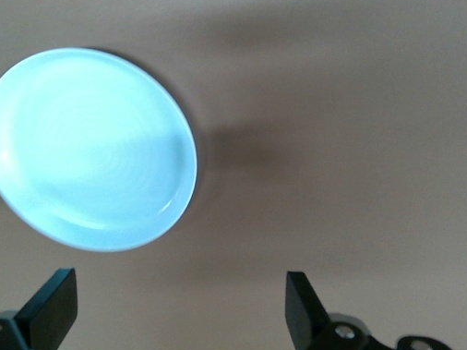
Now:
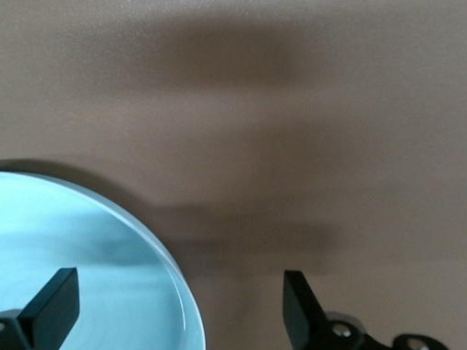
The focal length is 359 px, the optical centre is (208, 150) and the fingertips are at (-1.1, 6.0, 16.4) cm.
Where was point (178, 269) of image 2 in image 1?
[188, 128]
